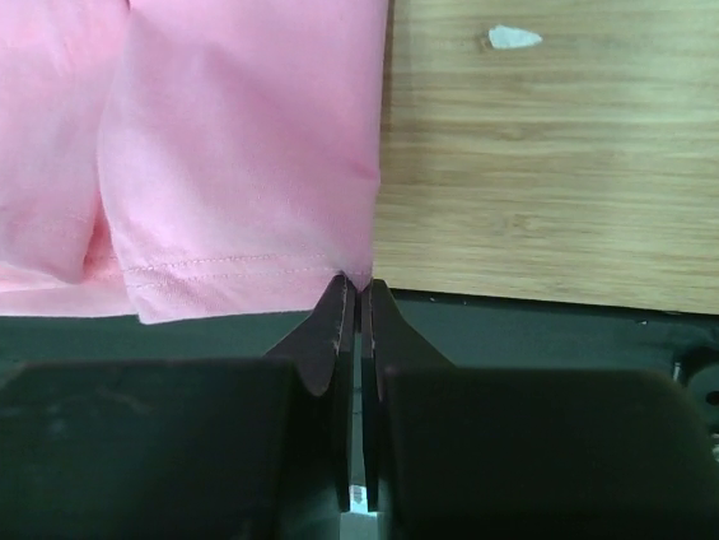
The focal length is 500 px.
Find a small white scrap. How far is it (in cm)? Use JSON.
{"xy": [504, 37], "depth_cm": 16.0}
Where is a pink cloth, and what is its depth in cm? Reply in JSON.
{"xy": [171, 93], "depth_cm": 16.3}
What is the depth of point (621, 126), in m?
0.162
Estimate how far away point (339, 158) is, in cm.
15.7
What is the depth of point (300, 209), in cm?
14.7
